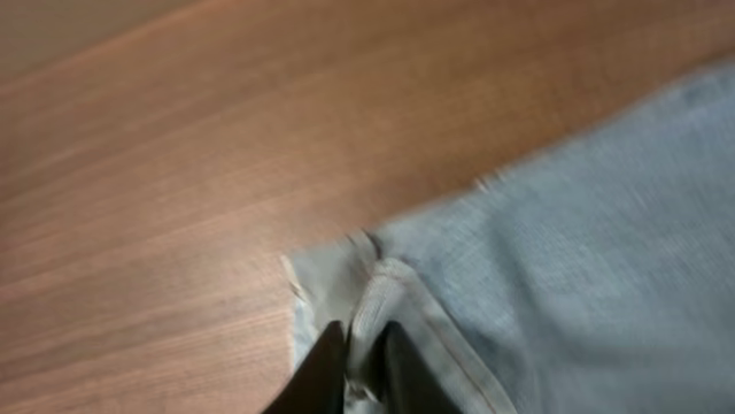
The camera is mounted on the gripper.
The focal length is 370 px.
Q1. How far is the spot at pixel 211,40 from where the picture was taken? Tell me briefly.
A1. Somewhere near 27.4 cm.

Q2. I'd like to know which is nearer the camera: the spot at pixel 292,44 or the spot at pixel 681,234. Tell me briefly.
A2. The spot at pixel 681,234, I think.

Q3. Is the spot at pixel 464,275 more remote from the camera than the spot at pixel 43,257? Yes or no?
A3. No.

